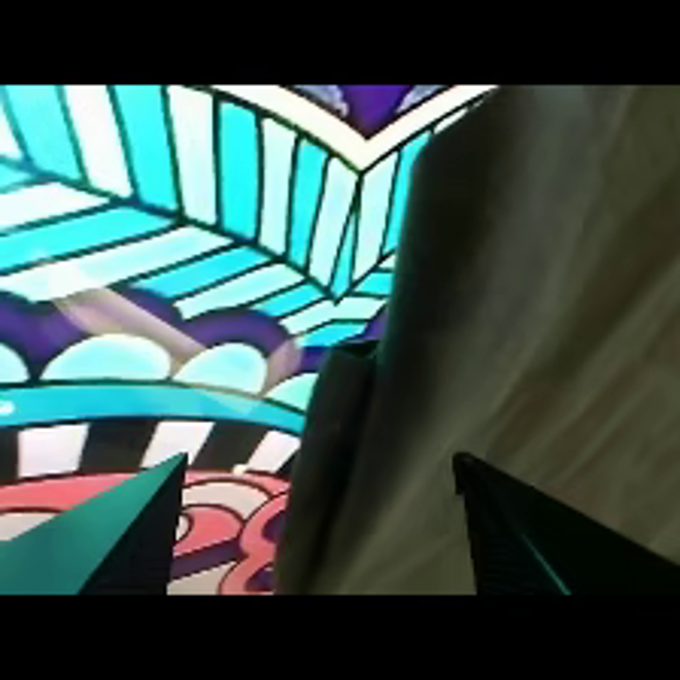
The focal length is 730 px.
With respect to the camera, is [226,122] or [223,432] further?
[223,432]

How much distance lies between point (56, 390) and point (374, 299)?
0.253 feet

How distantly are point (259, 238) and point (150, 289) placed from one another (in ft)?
0.08

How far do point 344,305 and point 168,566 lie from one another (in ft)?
0.24

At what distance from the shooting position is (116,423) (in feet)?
0.54

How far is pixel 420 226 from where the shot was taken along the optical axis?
0.17m

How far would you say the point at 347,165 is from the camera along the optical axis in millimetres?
153

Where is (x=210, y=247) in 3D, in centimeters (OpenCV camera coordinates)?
(-2.2, -2.1, 14.9)

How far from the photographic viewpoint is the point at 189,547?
208mm

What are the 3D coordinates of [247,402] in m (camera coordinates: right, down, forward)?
(-0.017, 0.013, 0.181)

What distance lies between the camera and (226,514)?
20.6 centimetres

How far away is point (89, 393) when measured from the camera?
156 millimetres

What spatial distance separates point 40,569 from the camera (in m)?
0.10

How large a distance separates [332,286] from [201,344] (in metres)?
0.03

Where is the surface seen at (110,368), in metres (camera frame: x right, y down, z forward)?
(-0.044, 0.004, 0.155)

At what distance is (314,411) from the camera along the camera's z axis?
193 millimetres

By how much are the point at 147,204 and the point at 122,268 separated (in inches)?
0.55

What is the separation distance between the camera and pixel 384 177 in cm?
15.8

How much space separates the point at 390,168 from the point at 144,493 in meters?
0.09

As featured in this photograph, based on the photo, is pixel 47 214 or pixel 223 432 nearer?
pixel 47 214
